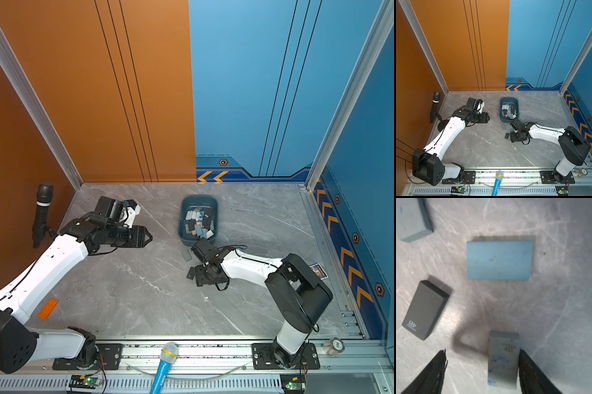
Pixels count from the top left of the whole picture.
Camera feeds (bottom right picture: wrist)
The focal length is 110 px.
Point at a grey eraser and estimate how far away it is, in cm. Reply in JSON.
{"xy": [503, 359], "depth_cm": 8.9}
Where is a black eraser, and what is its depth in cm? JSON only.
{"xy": [425, 310], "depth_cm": 9.2}
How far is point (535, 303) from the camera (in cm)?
8.6
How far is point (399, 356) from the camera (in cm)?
11.9
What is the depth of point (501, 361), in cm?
8.9
